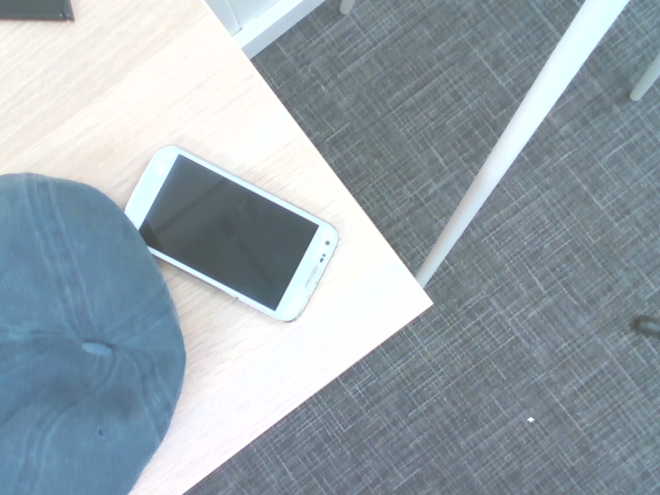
How much distance separates the camera from the white smartphone at pixel 234,232 (meters)?
0.44m
What's the depth of the surface at 631,482 in this frame (meters)?
1.22m
At what distance from the camera does the surface at 563,213 appear (meters)?
1.25m
Give me the range from the camera to the surface at 332,245. Give it in meters.
0.43m
Camera distance of the surface at 604,489 (meters)?
1.22m
Which of the surface at 326,84 and the surface at 27,12 is the camera farther from?
the surface at 326,84
Depth estimate for the surface at 579,318, please. Give it in meters.
1.24m
